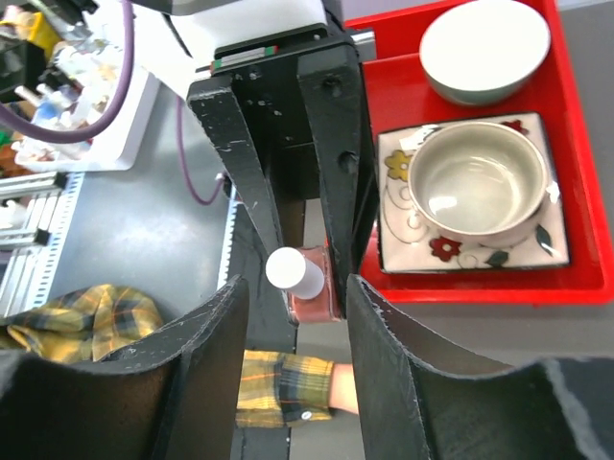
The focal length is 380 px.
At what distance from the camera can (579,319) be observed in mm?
416

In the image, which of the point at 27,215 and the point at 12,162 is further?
the point at 12,162

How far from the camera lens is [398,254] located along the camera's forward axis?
468mm

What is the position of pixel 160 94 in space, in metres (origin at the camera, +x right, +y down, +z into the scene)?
(-0.300, -0.285, 0.766)

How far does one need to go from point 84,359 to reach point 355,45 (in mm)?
584

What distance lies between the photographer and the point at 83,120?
745 millimetres

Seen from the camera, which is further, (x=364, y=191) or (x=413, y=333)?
(x=364, y=191)

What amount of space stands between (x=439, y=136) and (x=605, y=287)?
0.760ft

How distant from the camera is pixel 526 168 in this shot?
1.400 feet

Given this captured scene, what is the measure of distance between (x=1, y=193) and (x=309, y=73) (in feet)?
2.846

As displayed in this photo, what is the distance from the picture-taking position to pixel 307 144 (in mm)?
187

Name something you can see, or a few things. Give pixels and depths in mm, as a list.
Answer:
- flowered square plate (552,244): 420 mm
- grey bowl (480,183): 469 mm
- white bowl (484,43): 495 mm
- cap (293,271): 142 mm

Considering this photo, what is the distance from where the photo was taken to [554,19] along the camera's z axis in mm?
473

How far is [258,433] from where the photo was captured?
0.471 meters

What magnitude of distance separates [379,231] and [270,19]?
14.25 inches

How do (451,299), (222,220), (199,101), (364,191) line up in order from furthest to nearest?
(222,220)
(451,299)
(364,191)
(199,101)

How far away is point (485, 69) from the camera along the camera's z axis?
0.480 meters

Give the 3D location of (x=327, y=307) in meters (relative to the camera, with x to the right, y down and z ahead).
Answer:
(0.010, 0.034, 0.172)
